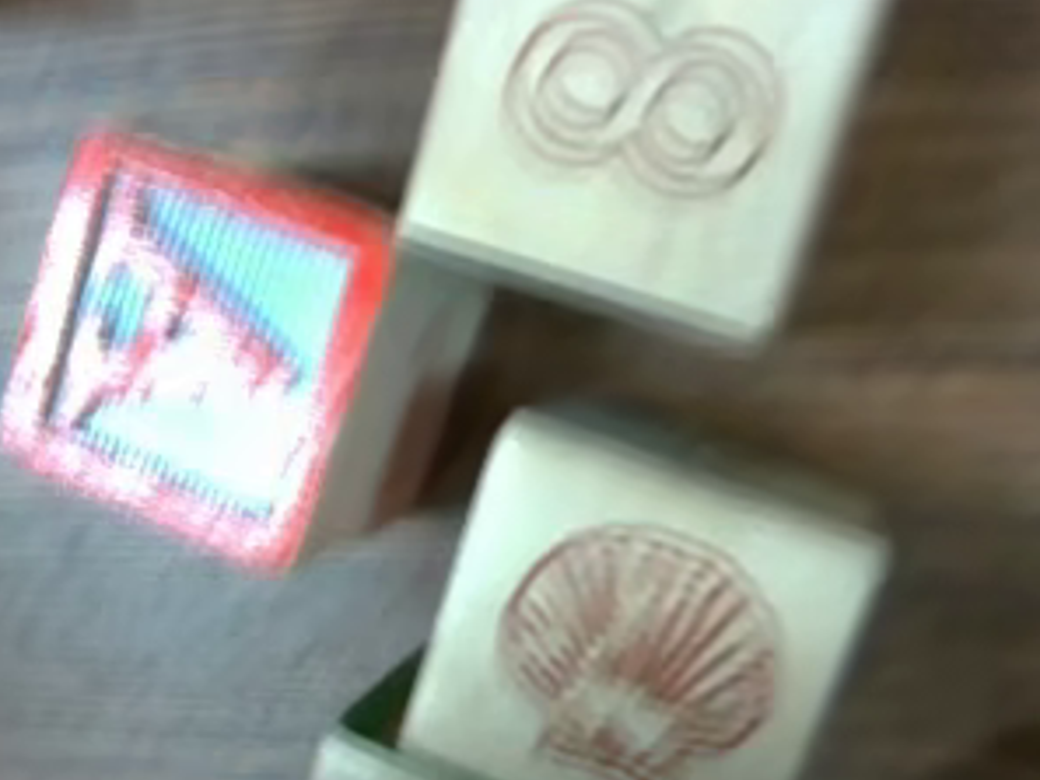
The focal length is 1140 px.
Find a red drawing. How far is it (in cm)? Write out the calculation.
Pixel: (639, 620)
Edges: (509, 601), (770, 713)
Size in the image = √((770 - 509)² + (713 - 601)²) = 284 px
Real size ≈ 2.2 cm
Distance = focal length × real size / size in the image = 1140 × 2.2 / 284 = 8.8 cm
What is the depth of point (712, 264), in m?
0.08
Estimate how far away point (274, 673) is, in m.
0.13
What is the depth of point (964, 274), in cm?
10.8
